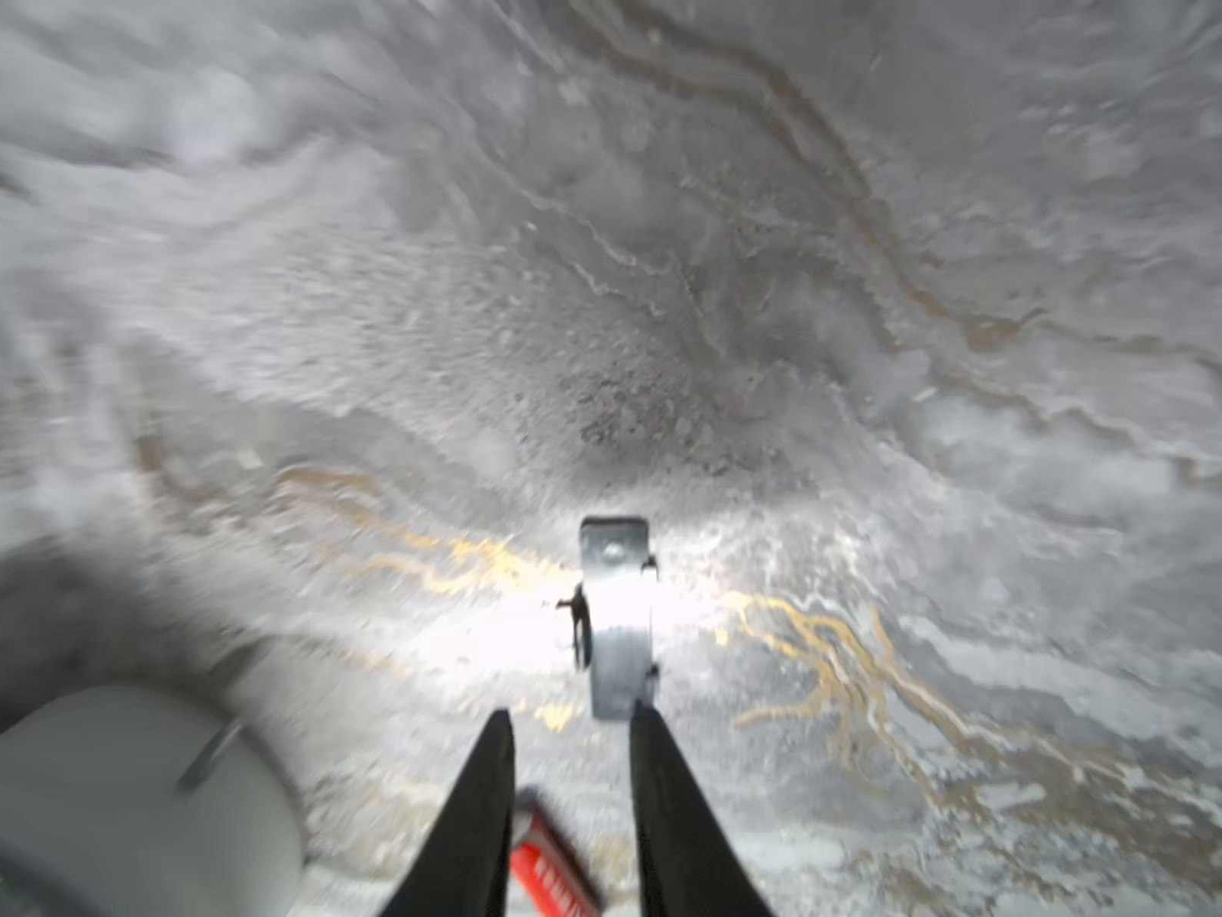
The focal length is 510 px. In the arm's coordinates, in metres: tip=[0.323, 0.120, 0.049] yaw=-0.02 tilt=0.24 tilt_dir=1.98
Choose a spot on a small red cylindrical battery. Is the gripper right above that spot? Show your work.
Small red cylindrical battery: at (542, 867)
Where the gripper would land: (598, 610)
Offset right in the picture ~ -0.014 m
Offset up in the picture ~ -0.077 m
Picture right, in the arm's axes = (cos(yaw), sin(yaw)) = (cos(-0.02), sin(-0.02)) = (1.000, -0.020)
Picture up, in the arm's axes = (-sin(yaw), cos(yaw)) = (0.020, 1.000)
Move = offset right * picture right + offset up * picture up = -0.014 * (1.000, -0.020) + (-0.077) * (0.020, 1.000) = (-0.016, -0.077) m
New position = tip + move = (0.323, 0.120) + (-0.016, -0.077) = (0.307, 0.043) m
Length of the move = sqrt((-0.016)**2 + (-0.077)**2) = 0.079 m
Lined up (within 0.02 m)? 0.079 >= 0.02, so no
